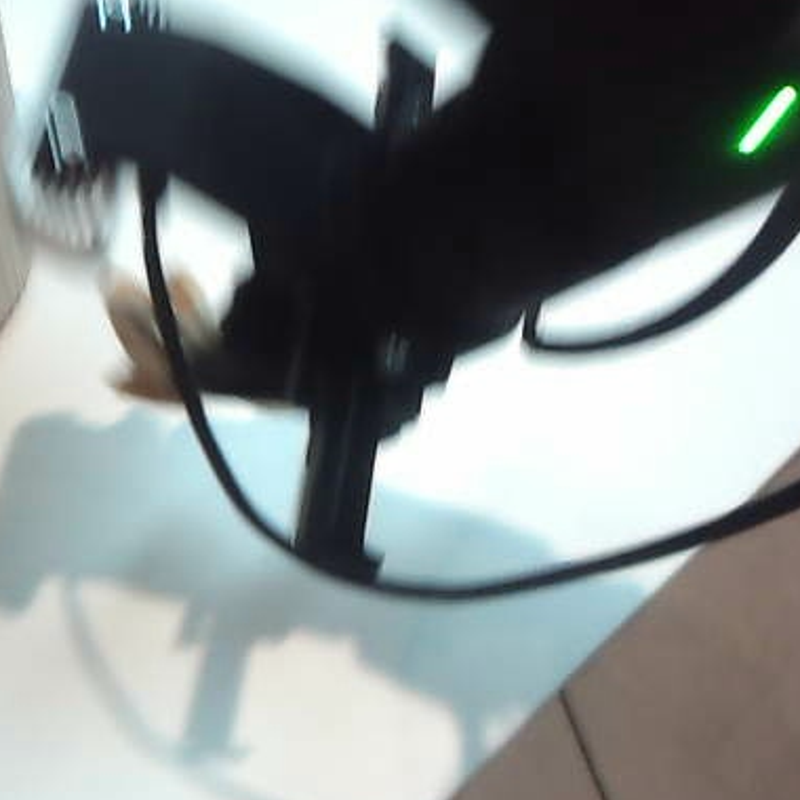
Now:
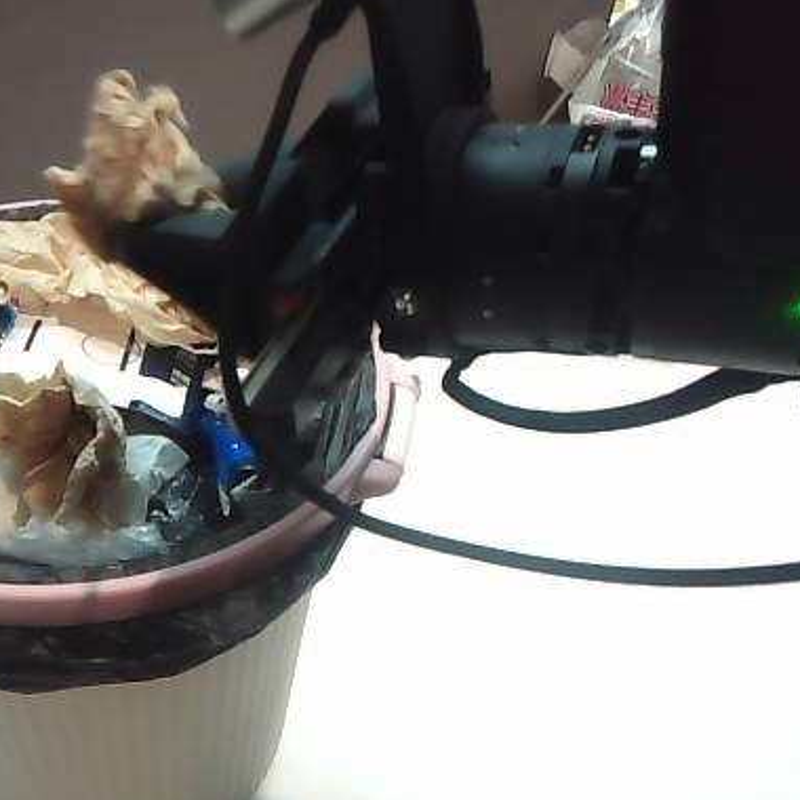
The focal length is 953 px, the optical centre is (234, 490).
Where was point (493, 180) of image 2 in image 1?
moved
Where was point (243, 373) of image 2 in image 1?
moved
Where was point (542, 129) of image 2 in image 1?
moved
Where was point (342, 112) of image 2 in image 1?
moved
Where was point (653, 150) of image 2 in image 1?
moved
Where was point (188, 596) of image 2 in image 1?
out of view
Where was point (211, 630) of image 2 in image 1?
out of view
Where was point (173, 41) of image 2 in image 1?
out of view
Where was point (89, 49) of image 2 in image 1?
out of view
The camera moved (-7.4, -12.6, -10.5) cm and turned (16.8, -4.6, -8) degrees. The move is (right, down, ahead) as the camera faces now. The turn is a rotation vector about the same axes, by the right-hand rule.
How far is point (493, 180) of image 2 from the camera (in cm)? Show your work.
Match in image 1: it moved, so can't triangulate
Depth ≈ 23.3 cm
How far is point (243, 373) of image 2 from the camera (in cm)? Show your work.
Match in image 1: it moved, so can't triangulate
Depth ≈ 23.6 cm
